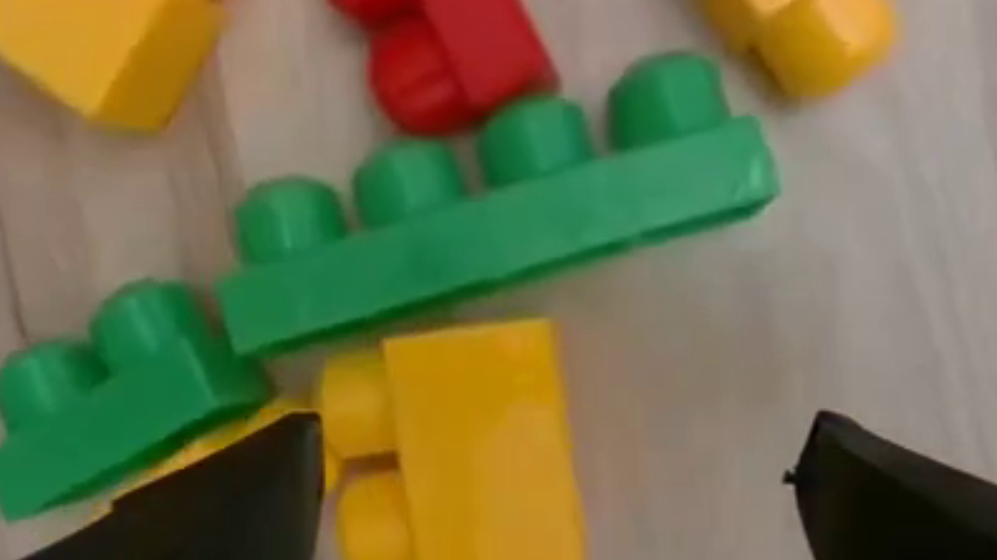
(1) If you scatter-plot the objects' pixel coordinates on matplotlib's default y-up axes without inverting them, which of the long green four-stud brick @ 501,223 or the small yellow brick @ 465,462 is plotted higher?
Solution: the small yellow brick
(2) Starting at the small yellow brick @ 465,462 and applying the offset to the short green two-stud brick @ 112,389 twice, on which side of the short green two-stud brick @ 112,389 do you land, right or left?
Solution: left
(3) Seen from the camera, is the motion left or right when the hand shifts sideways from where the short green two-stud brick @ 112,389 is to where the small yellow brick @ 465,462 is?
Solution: right
